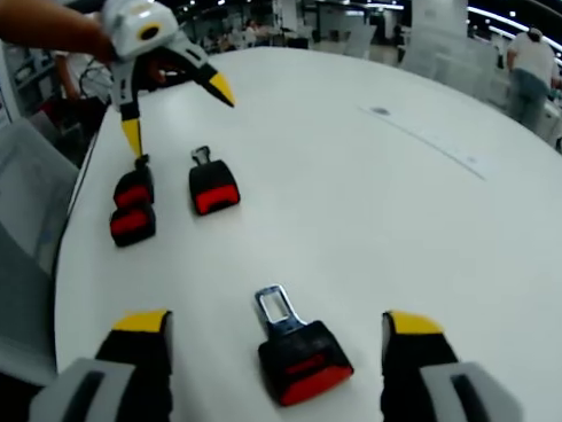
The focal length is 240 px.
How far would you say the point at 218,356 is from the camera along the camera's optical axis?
0.146m

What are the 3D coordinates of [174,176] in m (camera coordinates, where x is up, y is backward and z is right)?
(0.049, -0.312, -0.148)

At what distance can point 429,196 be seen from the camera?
0.253 m

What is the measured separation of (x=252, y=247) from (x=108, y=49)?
30.6cm

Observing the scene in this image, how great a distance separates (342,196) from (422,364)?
217mm

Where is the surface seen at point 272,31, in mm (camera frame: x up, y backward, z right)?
(4213, -4532, -133)

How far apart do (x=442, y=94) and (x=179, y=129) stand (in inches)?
30.82

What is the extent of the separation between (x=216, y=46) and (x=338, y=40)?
3.146 meters

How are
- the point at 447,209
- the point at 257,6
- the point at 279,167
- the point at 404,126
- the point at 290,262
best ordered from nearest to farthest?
the point at 290,262, the point at 447,209, the point at 279,167, the point at 404,126, the point at 257,6

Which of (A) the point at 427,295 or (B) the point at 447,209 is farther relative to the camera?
(B) the point at 447,209

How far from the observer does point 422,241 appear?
208 millimetres

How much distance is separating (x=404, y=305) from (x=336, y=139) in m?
0.268

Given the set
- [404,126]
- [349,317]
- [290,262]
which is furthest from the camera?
[404,126]

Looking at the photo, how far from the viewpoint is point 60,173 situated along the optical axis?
0.313m

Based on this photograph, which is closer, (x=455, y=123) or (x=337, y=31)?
(x=455, y=123)

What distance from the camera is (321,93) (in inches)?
21.26

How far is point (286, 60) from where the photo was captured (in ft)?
3.188

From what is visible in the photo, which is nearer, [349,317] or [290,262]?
[349,317]

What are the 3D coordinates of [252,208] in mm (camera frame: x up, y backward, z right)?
(3, -255, -30)

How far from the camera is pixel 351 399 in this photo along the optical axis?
11.8cm

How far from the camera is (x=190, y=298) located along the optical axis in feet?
0.593

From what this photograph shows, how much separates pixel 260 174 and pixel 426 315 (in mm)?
240

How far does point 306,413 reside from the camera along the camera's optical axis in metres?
0.114
